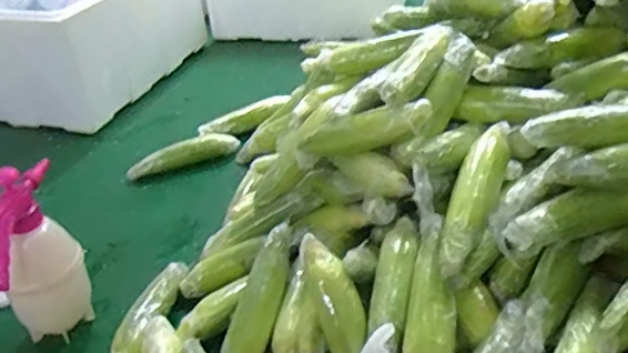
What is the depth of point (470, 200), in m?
0.785
